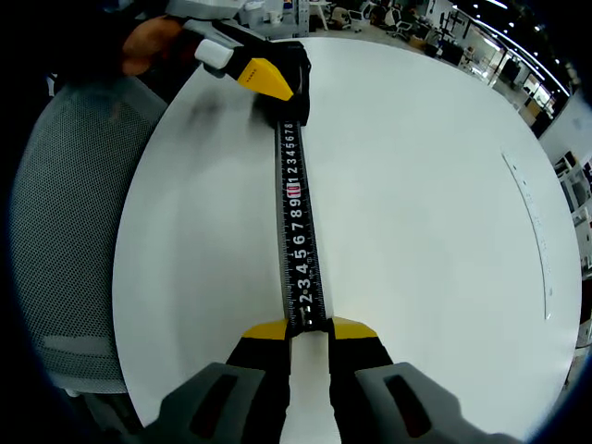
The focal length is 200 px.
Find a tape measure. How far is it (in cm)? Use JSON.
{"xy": [301, 270], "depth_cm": 12.6}
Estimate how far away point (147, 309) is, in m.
0.12
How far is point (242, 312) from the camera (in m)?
0.13
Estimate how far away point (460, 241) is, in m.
0.14
